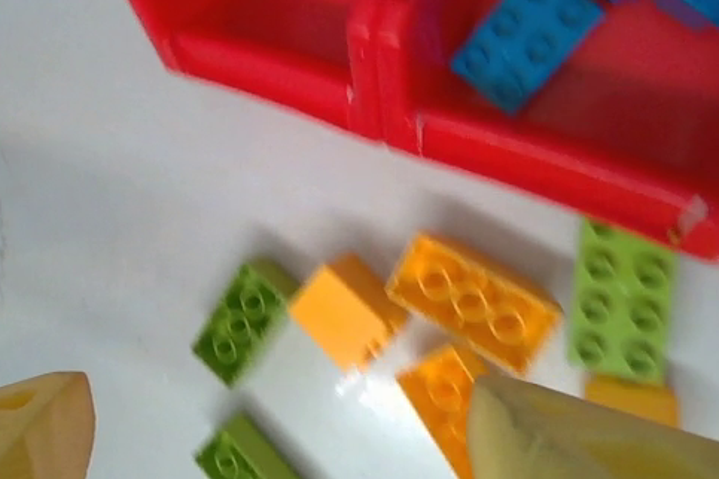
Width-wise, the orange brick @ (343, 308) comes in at 4.2 centimeters.
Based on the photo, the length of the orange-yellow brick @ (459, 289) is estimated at 6.3 centimeters.
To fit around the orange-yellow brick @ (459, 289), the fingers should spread 3.4 centimeters.
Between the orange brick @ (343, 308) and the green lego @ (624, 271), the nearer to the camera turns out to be the green lego.
